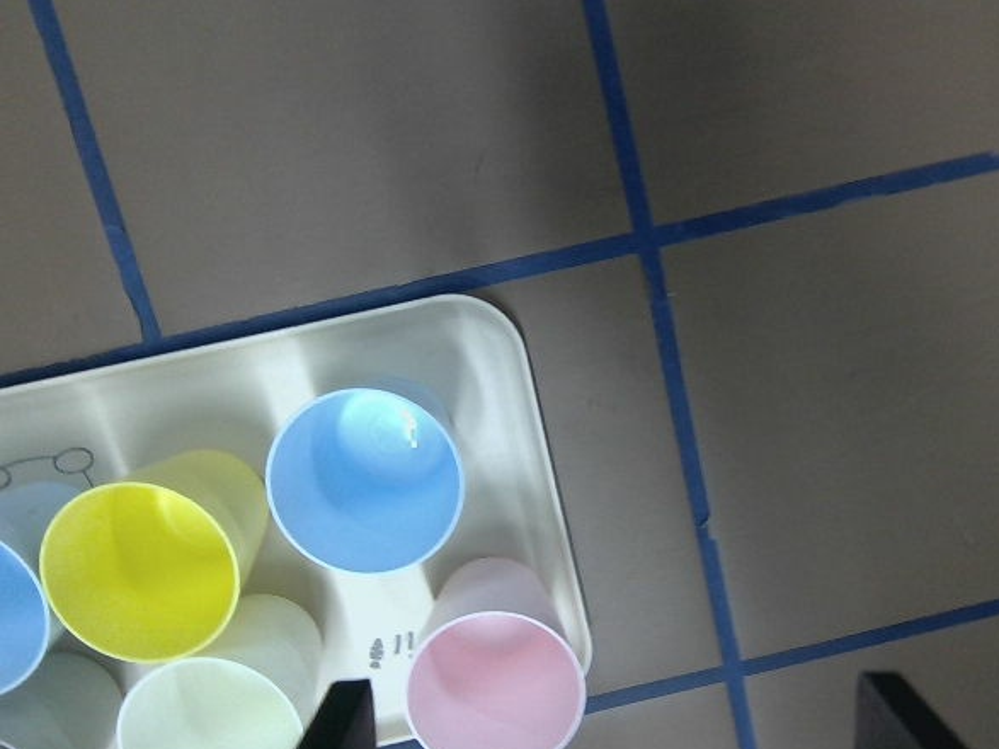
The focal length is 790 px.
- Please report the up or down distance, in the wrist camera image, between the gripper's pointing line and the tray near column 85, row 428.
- 2.4 centimeters up
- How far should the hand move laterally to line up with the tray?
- 23.6 centimeters to the left
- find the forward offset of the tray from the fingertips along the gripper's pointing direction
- 21.9 centimeters
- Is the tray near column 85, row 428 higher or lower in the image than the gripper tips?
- higher
